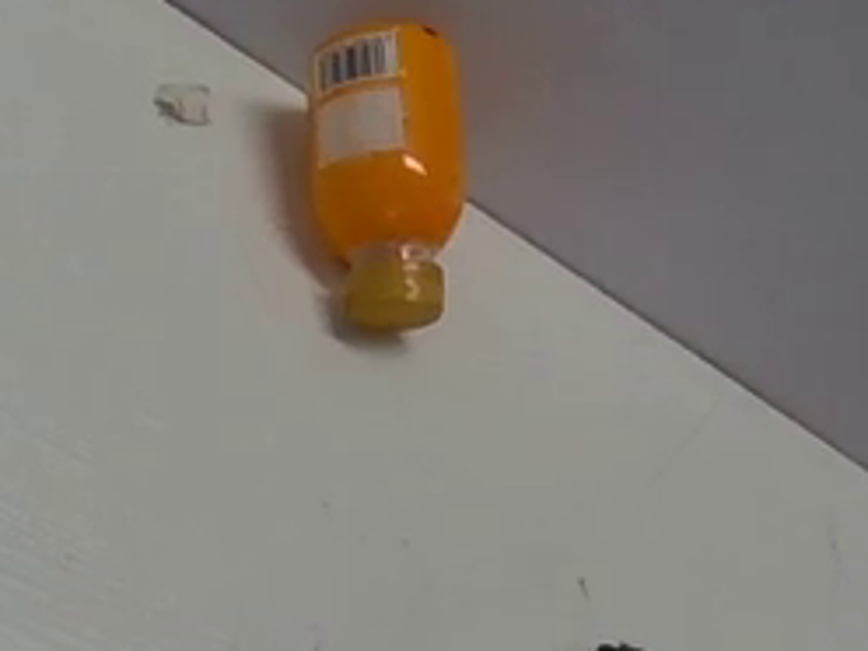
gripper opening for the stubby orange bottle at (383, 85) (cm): 6.1
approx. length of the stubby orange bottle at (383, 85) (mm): 124
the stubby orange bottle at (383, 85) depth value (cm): 55.0
